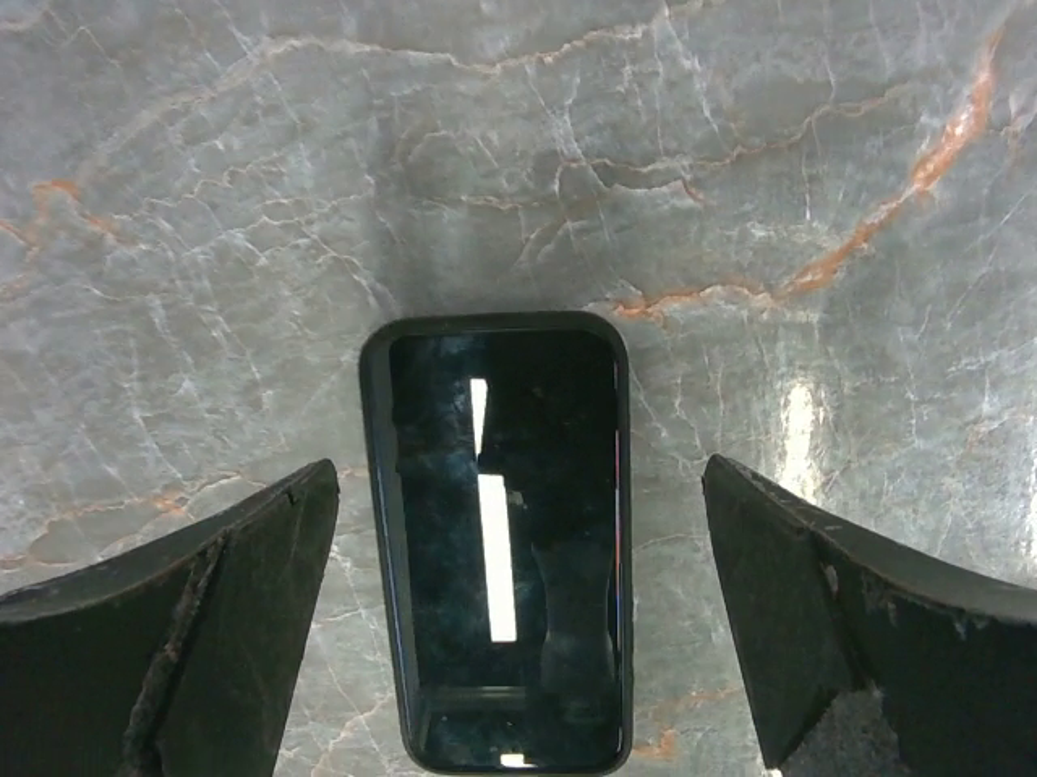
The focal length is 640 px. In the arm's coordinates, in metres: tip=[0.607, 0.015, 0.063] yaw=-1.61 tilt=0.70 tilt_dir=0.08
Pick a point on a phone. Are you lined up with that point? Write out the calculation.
Phone: pixel (504, 552)
Where the gripper would land if lowered vertically: (534, 433)
Gap right in the picture ≈ -0.009 m
Gap up in the picture ≈ -0.038 m
Picture right, in the arm's axes = (cos(yaw), sin(yaw)) = (cos(-1.61), sin(-1.61)) = (-0.039, -0.999)
Picture up, in the arm's axes = (-sin(yaw), cos(yaw)) = (0.999, -0.039)
Move = gap right × picture right + gap up × picture up = -0.009 × (-0.039, -0.999) + (-0.038) × (0.999, -0.039) = (-0.038, 0.010) m
New position = tip + move = (0.607, 0.015) + (-0.038, 0.010) = (0.569, 0.025) m
Distance to move = √((-0.038)² + 0.010²) = 0.039 m
Lined up (within 0.02 m)? 0.039 ≥ 0.02, so no
